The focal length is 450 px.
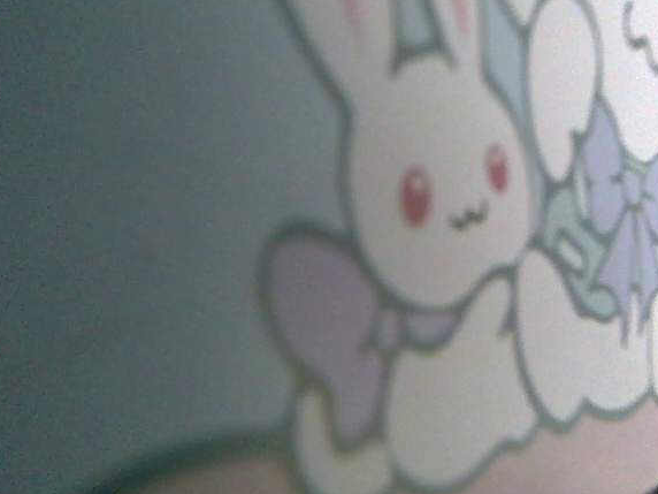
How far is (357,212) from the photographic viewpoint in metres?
0.027

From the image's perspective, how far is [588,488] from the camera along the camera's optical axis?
0.033m

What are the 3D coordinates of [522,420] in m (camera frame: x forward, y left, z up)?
(0.032, -0.014, -0.012)

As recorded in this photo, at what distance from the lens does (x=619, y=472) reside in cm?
3.4

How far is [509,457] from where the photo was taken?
31 millimetres

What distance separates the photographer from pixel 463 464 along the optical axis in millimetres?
29

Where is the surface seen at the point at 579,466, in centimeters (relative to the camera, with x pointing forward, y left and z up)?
(3.3, -1.9, -1.7)

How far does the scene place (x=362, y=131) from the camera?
0.090ft

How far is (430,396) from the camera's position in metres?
0.029

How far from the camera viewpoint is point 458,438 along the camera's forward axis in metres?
0.029

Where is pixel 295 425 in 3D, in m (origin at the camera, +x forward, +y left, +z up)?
(0.025, 0.002, -0.010)

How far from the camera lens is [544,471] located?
1.25 inches
